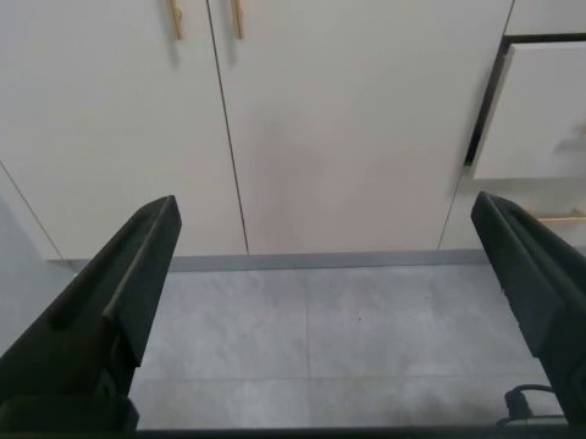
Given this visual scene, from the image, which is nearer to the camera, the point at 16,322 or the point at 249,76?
the point at 249,76

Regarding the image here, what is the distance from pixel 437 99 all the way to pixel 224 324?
606 mm

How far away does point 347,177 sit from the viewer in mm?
718

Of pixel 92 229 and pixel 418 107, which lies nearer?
pixel 418 107

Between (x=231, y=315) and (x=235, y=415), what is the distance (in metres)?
0.219

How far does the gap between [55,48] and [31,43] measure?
32 mm

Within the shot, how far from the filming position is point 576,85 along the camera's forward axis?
608 millimetres

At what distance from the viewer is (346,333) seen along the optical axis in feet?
2.700

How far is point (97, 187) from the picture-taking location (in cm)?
72.0

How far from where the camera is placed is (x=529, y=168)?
714 mm

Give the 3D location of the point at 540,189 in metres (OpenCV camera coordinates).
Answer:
(0.481, -0.058, 0.752)

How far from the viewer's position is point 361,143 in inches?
26.41

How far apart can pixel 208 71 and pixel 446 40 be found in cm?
34.7

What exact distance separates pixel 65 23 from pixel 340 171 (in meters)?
0.465

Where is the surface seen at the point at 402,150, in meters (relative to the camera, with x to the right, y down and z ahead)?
(0.190, -0.120, 0.681)

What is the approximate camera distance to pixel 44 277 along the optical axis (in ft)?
2.737

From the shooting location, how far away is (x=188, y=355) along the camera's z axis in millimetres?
789

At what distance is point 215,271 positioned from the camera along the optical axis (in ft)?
3.167

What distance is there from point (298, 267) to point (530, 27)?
65.4 cm

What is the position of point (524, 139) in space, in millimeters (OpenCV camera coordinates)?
(401, -139, 671)
